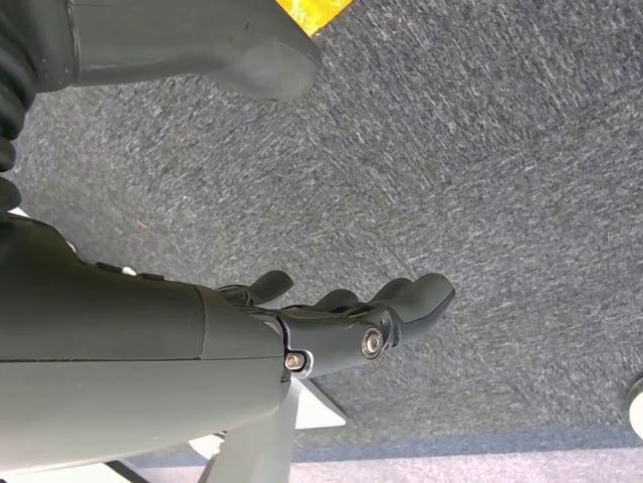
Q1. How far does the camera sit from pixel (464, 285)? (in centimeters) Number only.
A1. 48.7

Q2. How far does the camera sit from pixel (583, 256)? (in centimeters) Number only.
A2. 42.4

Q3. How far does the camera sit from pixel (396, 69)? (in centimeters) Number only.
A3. 36.9

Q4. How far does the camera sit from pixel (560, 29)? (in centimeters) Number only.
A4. 31.8

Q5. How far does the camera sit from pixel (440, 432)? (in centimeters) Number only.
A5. 67.6

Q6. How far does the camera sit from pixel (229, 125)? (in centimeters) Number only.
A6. 44.8

